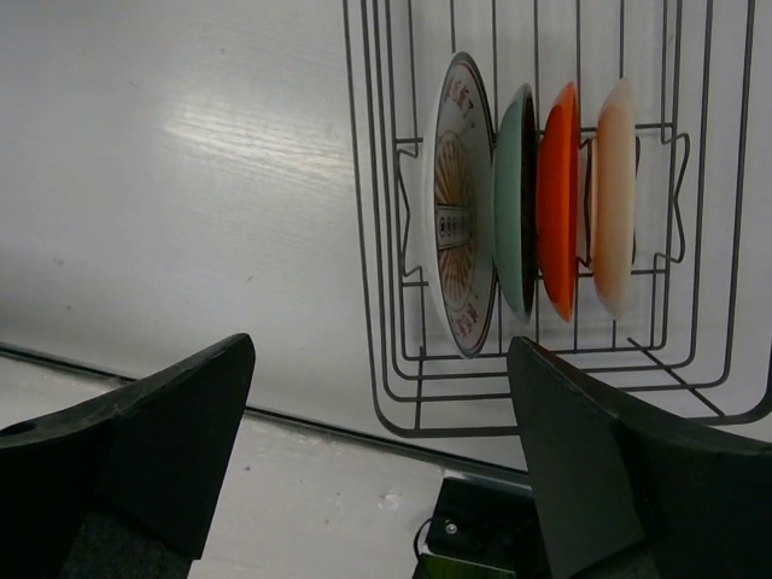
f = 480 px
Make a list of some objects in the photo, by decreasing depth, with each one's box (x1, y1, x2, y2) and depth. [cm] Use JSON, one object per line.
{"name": "metal wire dish rack", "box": [343, 0, 772, 438], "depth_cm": 38.8}
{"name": "green bowl", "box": [492, 84, 537, 323], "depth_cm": 25.4}
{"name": "orange bowl", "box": [536, 82, 579, 321], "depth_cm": 24.9}

